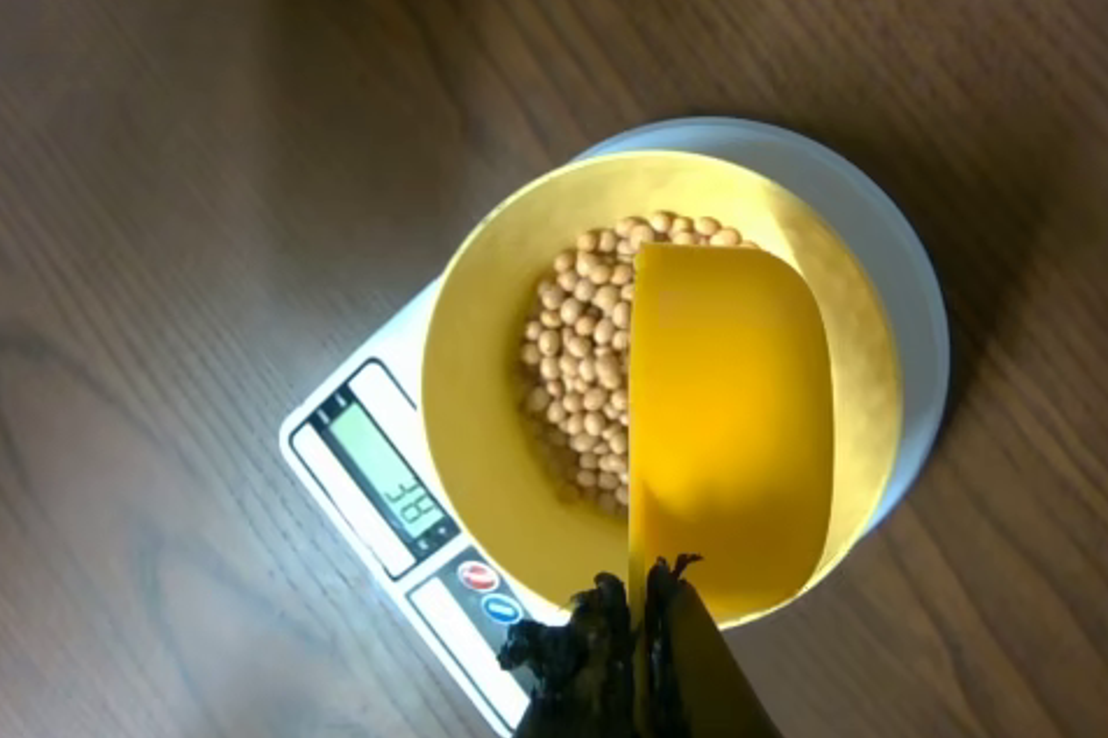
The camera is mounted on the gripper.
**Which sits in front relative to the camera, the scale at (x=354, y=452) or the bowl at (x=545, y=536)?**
bowl

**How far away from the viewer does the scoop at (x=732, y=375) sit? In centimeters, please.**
11.8

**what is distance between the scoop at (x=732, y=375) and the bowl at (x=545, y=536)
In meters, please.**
0.110

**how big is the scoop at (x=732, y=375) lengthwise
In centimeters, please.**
6.2

